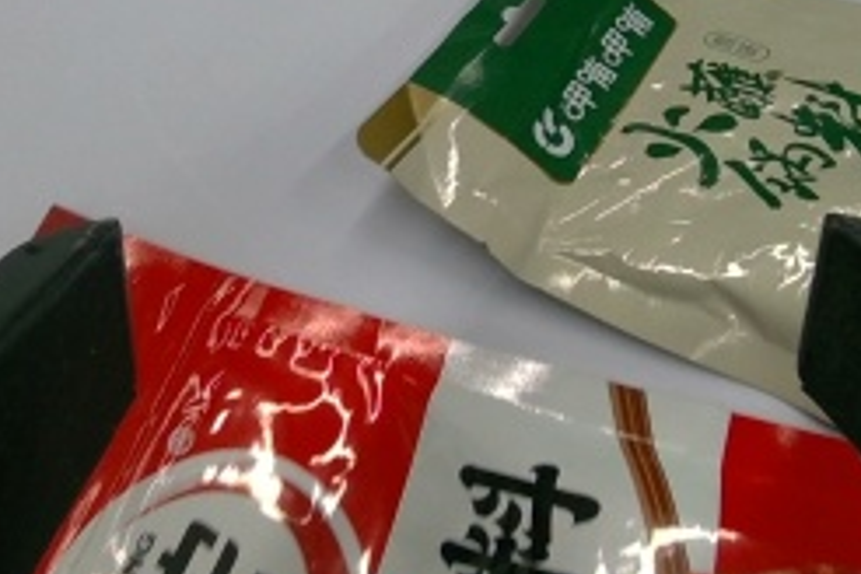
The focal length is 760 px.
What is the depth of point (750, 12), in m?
0.22
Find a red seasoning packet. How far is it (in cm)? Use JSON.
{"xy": [362, 474], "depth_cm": 15.3}
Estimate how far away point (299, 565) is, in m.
0.14
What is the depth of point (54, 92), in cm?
23.1
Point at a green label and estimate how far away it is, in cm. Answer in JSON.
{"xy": [540, 61], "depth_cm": 20.1}
